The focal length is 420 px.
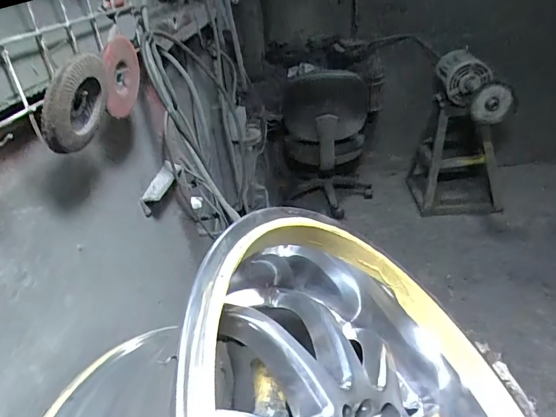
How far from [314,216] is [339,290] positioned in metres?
0.131

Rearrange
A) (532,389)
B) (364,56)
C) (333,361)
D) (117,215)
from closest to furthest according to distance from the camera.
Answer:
(333,361), (117,215), (532,389), (364,56)

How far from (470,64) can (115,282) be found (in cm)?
164.6

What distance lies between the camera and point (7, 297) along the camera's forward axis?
405 mm

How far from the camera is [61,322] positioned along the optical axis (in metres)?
0.476

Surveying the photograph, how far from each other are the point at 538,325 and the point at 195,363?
5.203ft

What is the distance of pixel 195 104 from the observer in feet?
3.504

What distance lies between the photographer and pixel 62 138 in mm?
394

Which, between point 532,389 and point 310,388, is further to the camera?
point 532,389

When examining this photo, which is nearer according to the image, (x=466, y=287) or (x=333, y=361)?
(x=333, y=361)

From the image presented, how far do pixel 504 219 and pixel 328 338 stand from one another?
180.1cm

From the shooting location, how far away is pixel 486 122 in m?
1.645

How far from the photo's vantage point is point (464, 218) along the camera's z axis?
6.416 ft

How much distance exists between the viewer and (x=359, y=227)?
80.77 inches

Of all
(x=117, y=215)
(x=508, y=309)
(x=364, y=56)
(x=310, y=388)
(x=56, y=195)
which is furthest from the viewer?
(x=364, y=56)

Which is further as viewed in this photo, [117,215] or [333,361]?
[117,215]

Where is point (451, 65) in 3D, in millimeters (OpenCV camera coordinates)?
(712, -588, 1710)

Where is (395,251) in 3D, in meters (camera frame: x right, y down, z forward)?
(0.526, 0.193, 1.871)

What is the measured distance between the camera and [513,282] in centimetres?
161.2

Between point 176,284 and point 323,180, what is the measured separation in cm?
141.7

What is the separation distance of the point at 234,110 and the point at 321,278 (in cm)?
89.1

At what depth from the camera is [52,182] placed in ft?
1.514

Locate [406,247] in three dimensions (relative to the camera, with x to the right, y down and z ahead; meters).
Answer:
(0.586, 0.177, 1.899)
